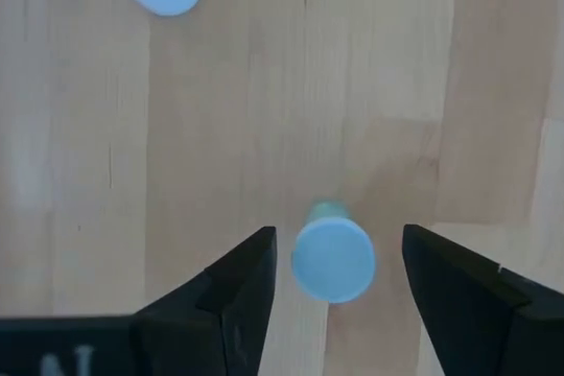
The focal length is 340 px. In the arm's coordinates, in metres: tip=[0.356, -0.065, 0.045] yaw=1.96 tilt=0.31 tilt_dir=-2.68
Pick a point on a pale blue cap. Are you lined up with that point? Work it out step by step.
Pale blue cap: pixel (334, 254)
Spot straight below the gripper: (343, 243)
Error right in the image: about -0.004 m
Error up in the image: about -0.001 m
Image right, in the arm's axes = (cos(yaw), sin(yaw)) = (cos(1.96), sin(1.96)) = (-0.379, 0.925)
Image up, in the arm's axes = (-sin(yaw), cos(yaw)) = (-0.925, -0.379)
Move = error right * image right + error up * image up = -0.004 * (-0.379, 0.925) + (-0.001) * (-0.925, -0.379) = (0.002, -0.003) m
Target = tip + move = (0.356, -0.065) + (0.002, -0.003) = (0.358, -0.068) m
Distance to move = sqrt(0.002^2 + (-0.003)^2) = 0.004 m
Lined up (within 0.02 m)? 0.004 < 0.02, so yes
